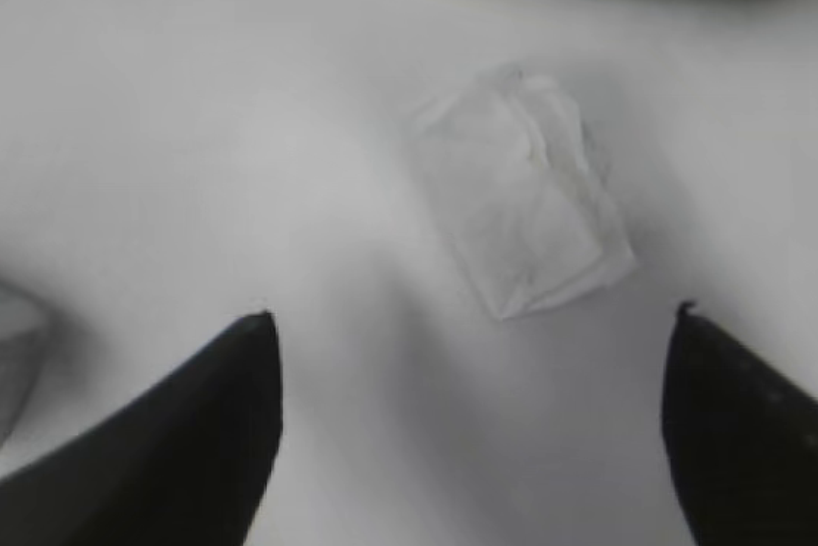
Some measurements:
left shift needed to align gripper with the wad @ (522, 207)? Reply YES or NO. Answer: NO
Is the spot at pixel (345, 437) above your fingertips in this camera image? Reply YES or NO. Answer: NO
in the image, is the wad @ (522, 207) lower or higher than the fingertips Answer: higher
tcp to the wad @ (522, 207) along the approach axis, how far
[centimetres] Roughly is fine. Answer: ~8 cm
